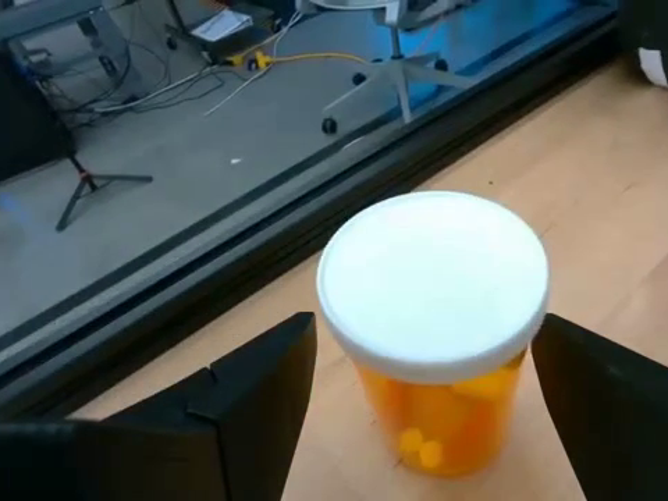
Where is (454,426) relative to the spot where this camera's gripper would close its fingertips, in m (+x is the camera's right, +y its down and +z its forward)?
(0.006, 0.017, -0.016)

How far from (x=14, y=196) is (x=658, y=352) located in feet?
7.920

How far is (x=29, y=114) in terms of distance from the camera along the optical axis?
2.133 meters

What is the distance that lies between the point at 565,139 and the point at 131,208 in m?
1.818

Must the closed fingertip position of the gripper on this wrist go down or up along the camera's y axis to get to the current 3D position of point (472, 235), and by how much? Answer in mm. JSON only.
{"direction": "up", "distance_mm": 23}

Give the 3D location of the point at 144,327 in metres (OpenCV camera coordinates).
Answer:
(-0.066, 0.027, 0.162)

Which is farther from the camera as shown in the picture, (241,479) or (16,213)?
(16,213)

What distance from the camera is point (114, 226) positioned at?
67.81 inches

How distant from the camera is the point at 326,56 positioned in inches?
95.25

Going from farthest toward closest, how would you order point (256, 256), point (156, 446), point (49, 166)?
1. point (49, 166)
2. point (256, 256)
3. point (156, 446)

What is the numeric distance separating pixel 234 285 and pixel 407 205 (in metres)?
0.095

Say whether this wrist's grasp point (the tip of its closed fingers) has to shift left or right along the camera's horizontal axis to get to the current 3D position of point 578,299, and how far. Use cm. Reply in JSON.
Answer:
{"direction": "right", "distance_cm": 6.3}

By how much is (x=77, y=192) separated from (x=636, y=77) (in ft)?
6.785

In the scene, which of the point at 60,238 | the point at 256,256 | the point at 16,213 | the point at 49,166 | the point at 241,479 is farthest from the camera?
the point at 49,166

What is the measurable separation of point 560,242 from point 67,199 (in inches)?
83.93

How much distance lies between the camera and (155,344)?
0.164 metres

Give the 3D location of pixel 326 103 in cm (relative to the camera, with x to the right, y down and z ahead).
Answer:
(-3.1, -65.5, 202.6)

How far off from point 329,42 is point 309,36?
0.625 ft

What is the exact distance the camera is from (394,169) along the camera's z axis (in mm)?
196

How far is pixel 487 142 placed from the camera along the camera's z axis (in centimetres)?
21.7

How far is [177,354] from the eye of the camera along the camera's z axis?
0.536ft

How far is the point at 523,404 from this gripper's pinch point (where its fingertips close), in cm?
4.6

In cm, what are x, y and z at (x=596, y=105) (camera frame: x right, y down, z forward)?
(13.6, -7.6, 22.3)

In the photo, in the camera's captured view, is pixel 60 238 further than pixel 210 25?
No

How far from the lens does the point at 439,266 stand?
0.278ft

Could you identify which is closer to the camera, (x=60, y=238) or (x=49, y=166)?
(x=60, y=238)

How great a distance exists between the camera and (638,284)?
0.144 m
